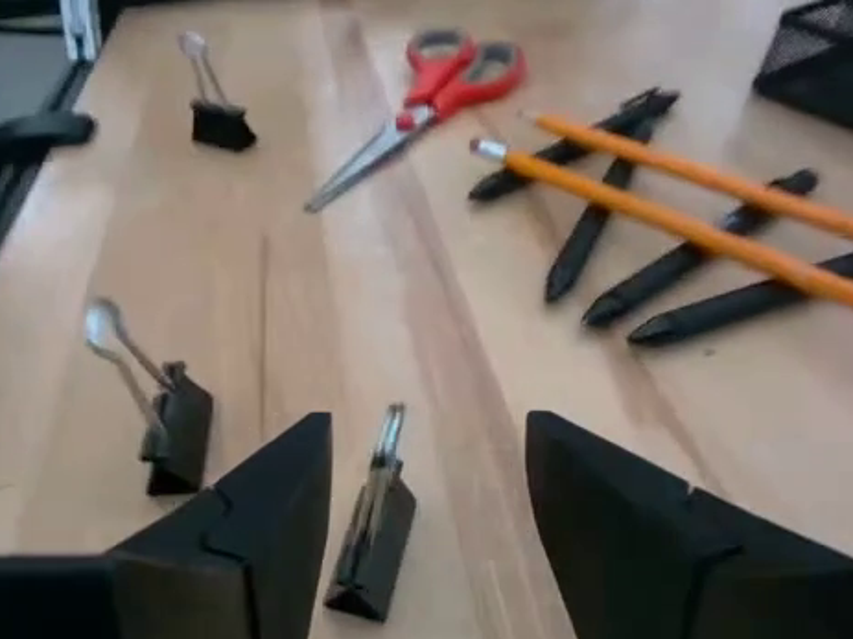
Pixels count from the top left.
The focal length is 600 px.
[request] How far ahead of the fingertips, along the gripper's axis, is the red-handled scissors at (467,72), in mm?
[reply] Roughly 264 mm ahead of the tips.
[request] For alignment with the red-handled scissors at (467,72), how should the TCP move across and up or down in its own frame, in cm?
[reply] To line the gripper up with the red-handled scissors at (467,72) in its own frame, it should move 4.3 cm right and 7.6 cm up.
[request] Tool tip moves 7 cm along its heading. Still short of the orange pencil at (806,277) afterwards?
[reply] Yes.
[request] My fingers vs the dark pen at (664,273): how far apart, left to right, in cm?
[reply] Roughly 9.1 cm right for the dark pen at (664,273).
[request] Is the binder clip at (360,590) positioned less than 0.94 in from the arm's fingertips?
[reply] No.
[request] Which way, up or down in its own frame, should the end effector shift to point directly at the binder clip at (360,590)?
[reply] In the gripper's frame, the vertical direction toward the binder clip at (360,590) is down.
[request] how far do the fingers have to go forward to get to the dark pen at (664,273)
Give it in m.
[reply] Still 0.104 m.
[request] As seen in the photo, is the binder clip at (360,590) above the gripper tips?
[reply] No.
